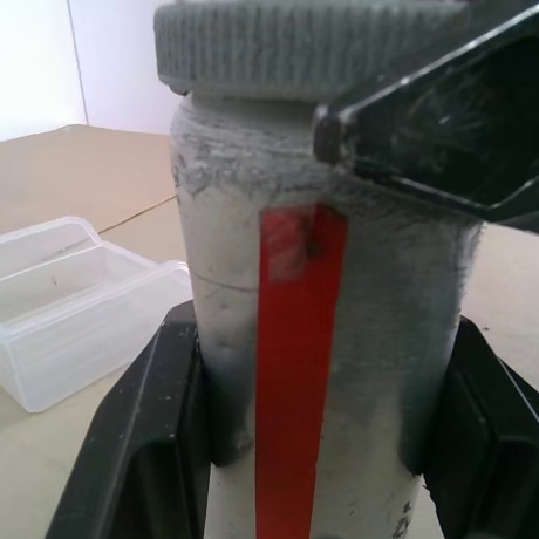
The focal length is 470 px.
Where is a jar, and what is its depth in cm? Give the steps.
Position in the image: (319, 352)
Edges: (192, 283), (471, 258)
Span in the image = √((471 − 192)² + (283 − 258)²) = 280 px
True span ≈ 3.8 cm
Depth = focal length × true span ÷ span in the image = 470 × 3.8 ÷ 280 = 6.4 cm
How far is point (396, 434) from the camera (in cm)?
6.9
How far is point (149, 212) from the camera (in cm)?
41.7
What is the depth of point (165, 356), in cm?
7.1
